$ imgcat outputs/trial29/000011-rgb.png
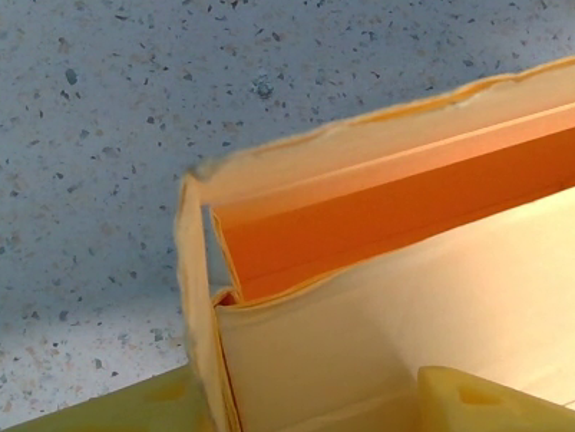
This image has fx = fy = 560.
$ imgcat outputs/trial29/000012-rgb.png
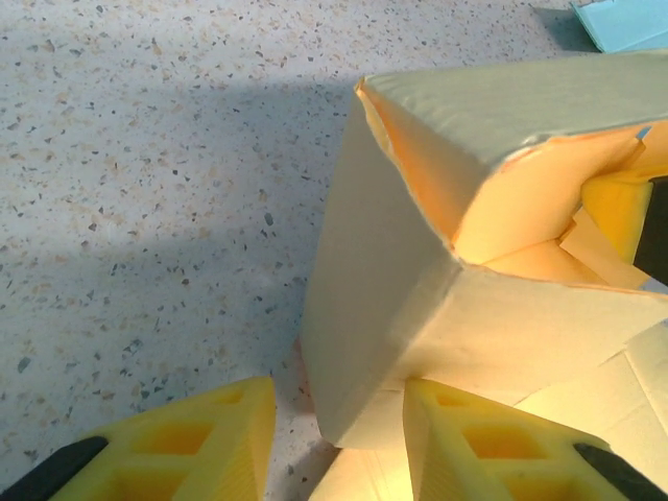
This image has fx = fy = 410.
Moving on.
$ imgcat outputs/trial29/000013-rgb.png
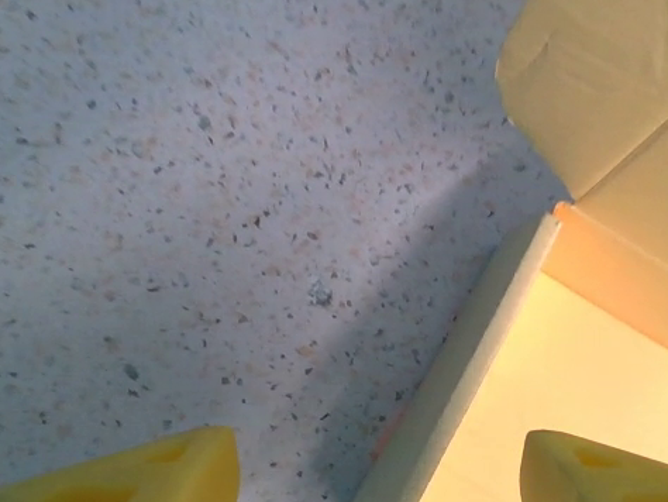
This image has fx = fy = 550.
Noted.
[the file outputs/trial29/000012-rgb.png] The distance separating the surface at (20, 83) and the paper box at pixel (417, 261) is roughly 17.3 cm.
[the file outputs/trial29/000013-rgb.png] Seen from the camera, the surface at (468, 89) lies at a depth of 19.3 cm.
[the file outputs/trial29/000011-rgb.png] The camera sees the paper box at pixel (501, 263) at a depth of 9.7 cm.
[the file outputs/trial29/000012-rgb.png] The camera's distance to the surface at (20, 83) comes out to 15.5 cm.
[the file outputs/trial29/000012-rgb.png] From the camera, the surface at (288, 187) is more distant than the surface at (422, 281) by 10.4 cm.
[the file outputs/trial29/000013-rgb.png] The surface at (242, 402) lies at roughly 17.4 cm from the camera.
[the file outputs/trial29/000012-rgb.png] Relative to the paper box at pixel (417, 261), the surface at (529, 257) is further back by 9.9 cm.
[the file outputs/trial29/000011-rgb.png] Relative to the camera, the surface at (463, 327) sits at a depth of 9.5 cm.
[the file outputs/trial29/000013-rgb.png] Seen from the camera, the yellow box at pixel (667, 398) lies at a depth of 17.1 cm.
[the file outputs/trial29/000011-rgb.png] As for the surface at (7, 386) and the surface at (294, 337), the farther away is the surface at (7, 386).
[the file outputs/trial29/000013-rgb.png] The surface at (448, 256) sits 18.2 cm from the camera.
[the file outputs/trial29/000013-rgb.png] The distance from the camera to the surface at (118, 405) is 17.5 cm.
